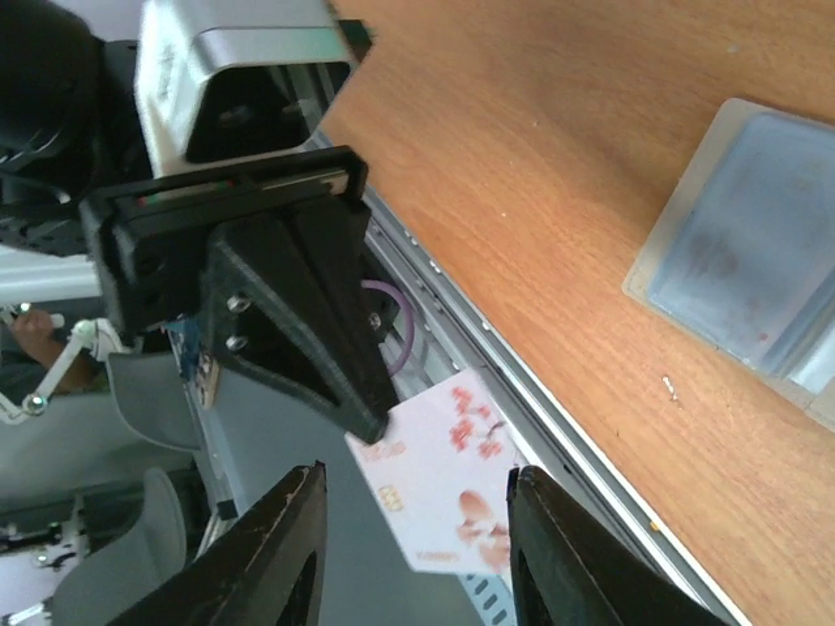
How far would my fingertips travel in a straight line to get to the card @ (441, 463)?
The gap is 4.7 centimetres.
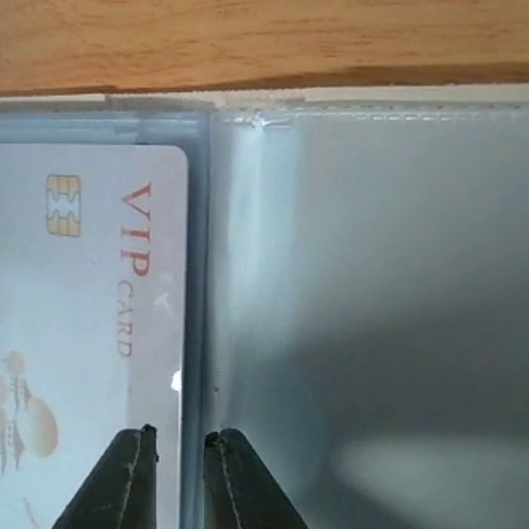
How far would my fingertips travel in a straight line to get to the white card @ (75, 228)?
The gap is 4.5 centimetres.
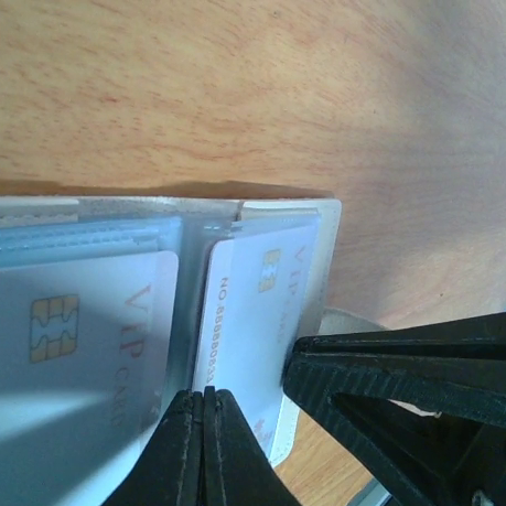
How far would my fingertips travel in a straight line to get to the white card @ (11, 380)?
The gap is 4.3 centimetres.
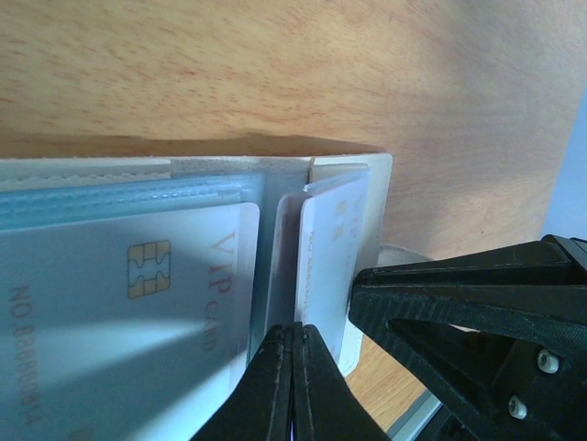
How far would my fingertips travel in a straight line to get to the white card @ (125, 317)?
The gap is 4.4 centimetres.
